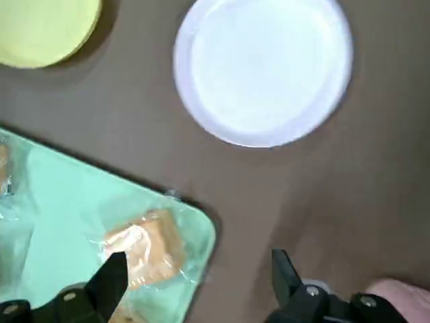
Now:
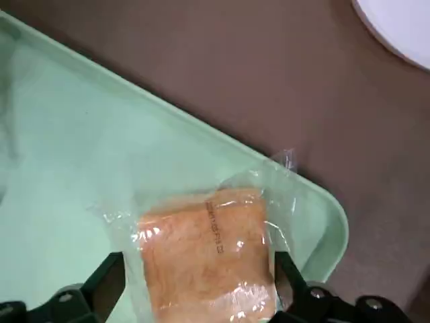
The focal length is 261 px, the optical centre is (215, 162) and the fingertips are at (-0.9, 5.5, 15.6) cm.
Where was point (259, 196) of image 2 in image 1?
[164, 213]
